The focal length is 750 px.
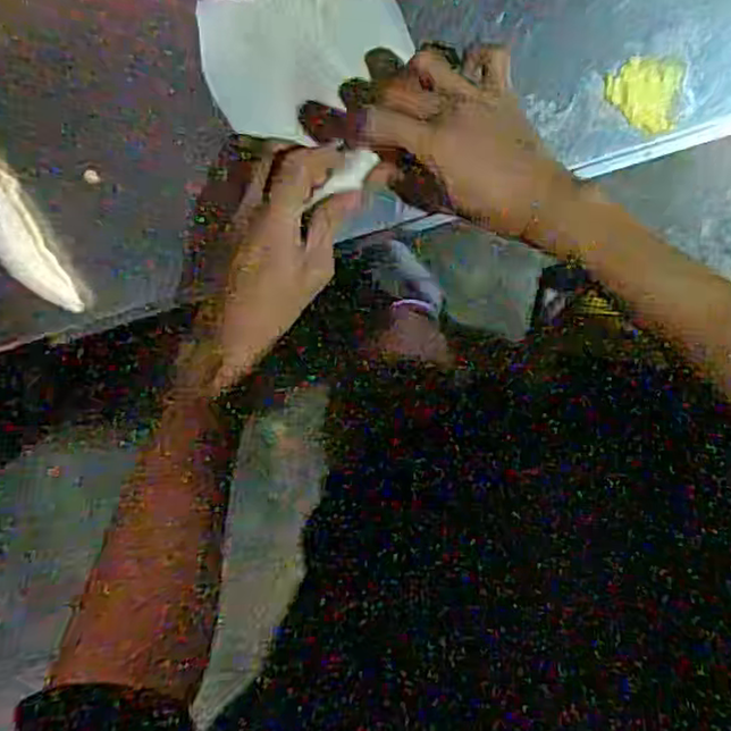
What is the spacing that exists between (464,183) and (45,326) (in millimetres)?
306

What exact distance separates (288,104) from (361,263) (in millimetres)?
121

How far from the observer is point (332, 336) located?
20.44 inches

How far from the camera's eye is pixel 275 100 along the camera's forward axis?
0.520 metres

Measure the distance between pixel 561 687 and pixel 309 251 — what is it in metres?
0.311

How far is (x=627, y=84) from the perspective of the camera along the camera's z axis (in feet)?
1.566

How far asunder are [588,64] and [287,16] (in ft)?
0.681

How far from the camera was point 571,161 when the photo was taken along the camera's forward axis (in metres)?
0.494

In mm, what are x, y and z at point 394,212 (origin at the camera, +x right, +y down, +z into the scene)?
(23, -109, 517)

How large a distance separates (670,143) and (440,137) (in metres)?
0.161

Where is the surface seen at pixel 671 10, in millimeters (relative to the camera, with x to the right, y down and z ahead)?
(210, -245, 466)

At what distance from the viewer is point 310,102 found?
520 mm

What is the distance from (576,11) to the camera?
478 mm

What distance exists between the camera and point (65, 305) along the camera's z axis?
0.572 m

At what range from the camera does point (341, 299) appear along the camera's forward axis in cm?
51.9

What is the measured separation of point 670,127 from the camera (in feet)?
1.572

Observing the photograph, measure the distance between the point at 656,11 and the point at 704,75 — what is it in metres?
0.055

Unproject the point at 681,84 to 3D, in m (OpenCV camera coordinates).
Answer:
(0.219, -0.195, 0.473)
